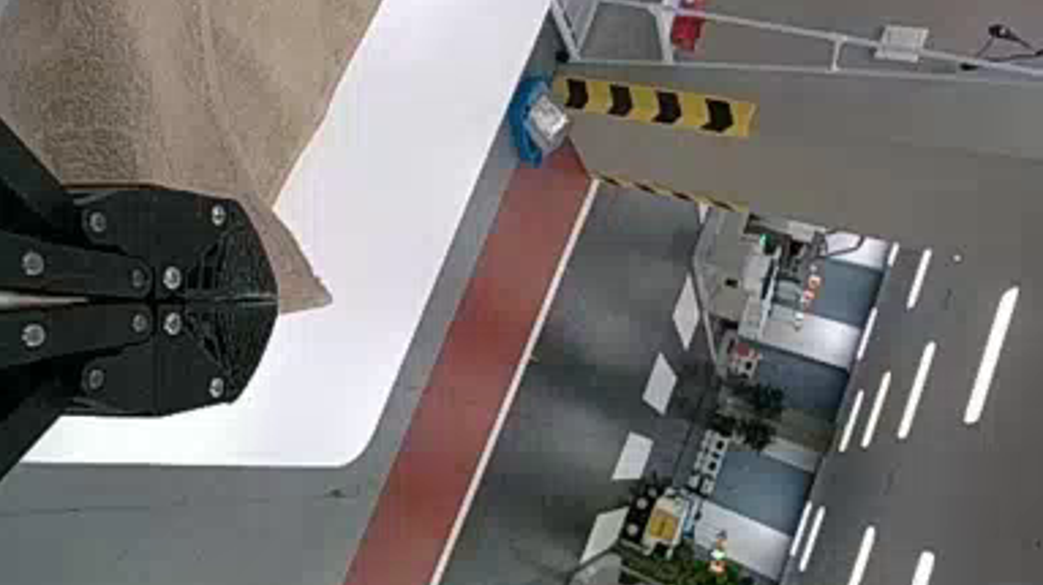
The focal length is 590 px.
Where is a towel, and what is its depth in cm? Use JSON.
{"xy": [170, 72], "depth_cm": 30.0}
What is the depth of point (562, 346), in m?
3.67
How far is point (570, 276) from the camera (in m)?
3.43
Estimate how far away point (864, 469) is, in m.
8.79
